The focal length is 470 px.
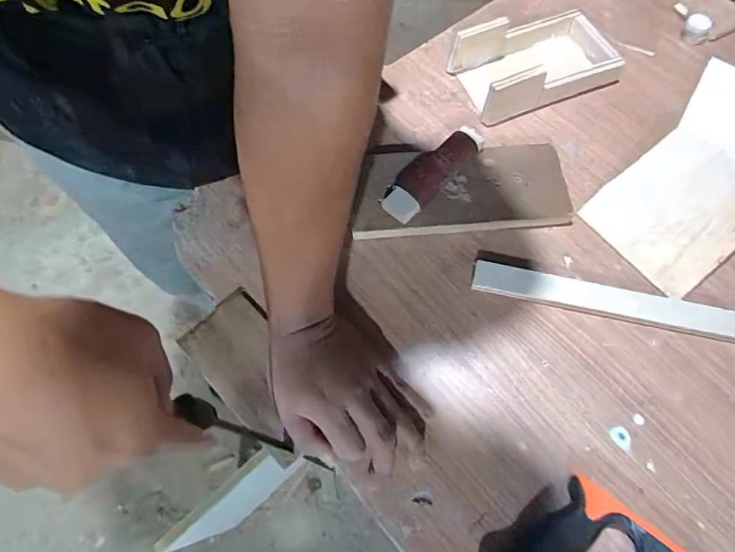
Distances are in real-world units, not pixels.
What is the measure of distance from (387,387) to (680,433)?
265mm

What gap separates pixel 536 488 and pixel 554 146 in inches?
14.00

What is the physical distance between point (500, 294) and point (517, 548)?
215 mm

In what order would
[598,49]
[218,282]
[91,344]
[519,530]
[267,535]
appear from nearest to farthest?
[91,344] → [519,530] → [218,282] → [598,49] → [267,535]

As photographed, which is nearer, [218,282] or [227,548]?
[218,282]

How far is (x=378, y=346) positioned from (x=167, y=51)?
0.285 m

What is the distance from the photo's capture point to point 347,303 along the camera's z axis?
45.4cm

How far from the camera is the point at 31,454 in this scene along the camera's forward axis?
0.211 meters

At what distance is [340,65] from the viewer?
238 mm

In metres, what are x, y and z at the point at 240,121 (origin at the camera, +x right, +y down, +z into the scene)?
(-0.077, -0.096, 0.292)

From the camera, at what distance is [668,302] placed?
0.440 metres

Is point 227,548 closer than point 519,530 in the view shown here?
No

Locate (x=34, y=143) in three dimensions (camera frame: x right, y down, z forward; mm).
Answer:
(-334, -136, 501)

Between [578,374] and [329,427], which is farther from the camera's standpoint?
[578,374]

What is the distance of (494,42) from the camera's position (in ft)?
1.751

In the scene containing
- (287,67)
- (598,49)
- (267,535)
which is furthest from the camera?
(267,535)

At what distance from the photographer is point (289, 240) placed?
0.328 m

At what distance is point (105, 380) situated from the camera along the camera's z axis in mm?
209

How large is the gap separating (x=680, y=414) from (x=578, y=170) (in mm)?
266

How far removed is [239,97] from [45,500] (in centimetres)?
118.9

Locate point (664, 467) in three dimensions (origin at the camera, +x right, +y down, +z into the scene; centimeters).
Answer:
(25.8, 16.6, 38.8)

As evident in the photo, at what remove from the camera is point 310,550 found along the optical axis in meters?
1.049

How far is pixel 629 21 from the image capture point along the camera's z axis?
1.919 feet
